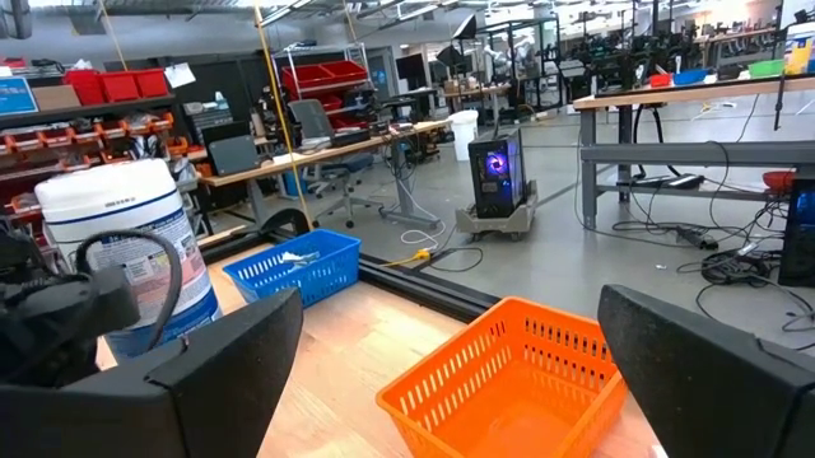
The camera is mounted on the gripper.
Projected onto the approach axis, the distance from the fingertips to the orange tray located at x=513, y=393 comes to 6.3 inches.
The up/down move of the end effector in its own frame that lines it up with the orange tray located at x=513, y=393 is 6.9 inches down.
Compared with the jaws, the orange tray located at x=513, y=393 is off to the right.
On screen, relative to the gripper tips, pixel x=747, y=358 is lower.
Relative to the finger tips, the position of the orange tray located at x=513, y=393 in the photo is lower.
